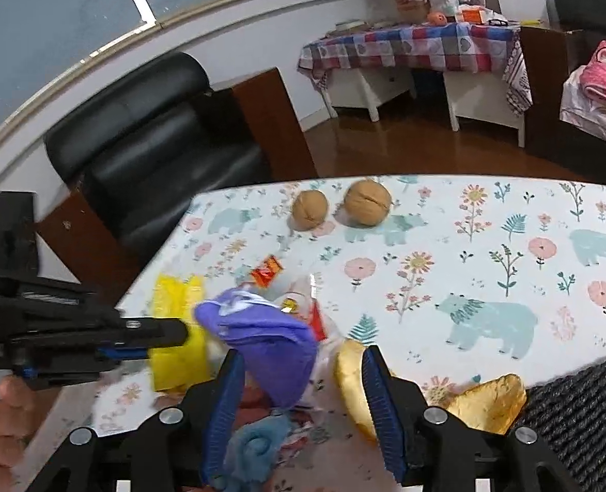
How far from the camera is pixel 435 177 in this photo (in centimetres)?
26.2

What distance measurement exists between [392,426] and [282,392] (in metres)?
0.07

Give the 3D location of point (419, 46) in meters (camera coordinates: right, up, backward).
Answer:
(0.500, 0.885, -1.126)

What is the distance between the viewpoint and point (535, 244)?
0.19m

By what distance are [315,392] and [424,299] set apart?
0.09m

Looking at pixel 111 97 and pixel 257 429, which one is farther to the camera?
pixel 111 97

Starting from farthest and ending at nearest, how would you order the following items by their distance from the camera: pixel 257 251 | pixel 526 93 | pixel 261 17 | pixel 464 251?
pixel 261 17 > pixel 526 93 > pixel 257 251 > pixel 464 251

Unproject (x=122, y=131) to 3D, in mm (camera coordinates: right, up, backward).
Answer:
(-767, 505, -1145)

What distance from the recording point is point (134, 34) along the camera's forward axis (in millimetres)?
1113

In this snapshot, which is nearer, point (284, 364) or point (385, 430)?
point (385, 430)

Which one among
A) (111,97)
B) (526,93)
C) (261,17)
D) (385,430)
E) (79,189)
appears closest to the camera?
(385,430)

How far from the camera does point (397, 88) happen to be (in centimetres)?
172.7

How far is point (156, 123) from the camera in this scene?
120.9 centimetres

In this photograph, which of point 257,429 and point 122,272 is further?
point 122,272

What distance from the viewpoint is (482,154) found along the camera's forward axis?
1.15 m

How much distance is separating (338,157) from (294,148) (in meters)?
0.50

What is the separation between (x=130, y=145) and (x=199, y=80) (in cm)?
42.9

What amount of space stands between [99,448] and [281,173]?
1.08 meters

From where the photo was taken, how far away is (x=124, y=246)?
0.85 metres

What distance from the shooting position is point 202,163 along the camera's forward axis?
1.07 metres

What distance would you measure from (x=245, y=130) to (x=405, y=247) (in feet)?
2.92

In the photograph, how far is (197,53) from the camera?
137.5 cm

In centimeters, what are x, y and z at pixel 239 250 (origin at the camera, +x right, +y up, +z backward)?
(-6.0, -0.4, -29.9)
